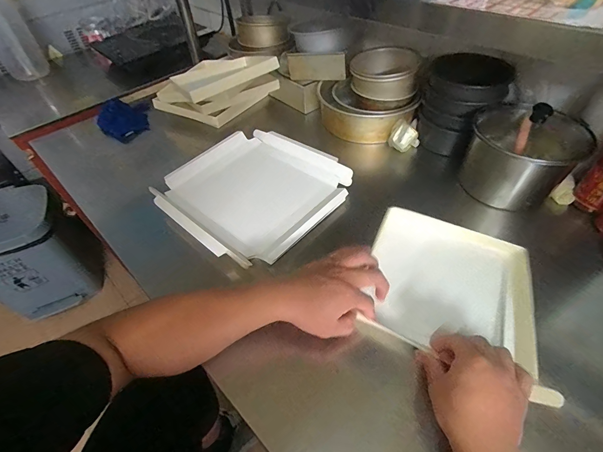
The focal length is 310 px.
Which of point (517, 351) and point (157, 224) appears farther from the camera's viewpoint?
point (157, 224)

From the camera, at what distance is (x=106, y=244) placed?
1303 mm

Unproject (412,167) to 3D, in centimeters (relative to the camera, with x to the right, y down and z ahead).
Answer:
(26.5, -14.0, 75.3)

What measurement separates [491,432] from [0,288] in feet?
5.061

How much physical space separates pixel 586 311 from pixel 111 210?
1.417 meters

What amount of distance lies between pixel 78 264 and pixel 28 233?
0.796 ft

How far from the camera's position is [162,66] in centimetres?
106.4

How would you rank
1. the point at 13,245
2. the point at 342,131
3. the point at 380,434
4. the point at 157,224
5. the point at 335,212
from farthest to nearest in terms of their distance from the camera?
1. the point at 157,224
2. the point at 13,245
3. the point at 342,131
4. the point at 335,212
5. the point at 380,434

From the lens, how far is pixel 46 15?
112.4 cm

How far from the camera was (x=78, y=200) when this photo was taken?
1.114 metres

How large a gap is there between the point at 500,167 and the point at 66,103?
1376 millimetres

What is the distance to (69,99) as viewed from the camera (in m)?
1.127

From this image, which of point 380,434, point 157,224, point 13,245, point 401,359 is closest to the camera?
point 380,434

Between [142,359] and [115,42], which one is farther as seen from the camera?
[115,42]

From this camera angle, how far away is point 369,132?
0.742 m

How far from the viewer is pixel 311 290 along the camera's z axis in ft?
1.330

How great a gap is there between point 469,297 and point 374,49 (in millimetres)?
652

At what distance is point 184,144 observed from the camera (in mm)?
918

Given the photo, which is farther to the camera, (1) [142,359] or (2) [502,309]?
(2) [502,309]

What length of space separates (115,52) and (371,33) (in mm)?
966

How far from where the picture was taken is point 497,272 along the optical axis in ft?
1.635

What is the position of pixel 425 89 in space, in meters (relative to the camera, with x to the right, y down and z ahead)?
(0.284, -0.313, 0.719)

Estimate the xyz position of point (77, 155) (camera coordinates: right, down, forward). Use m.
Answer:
(-0.696, -0.220, 0.979)
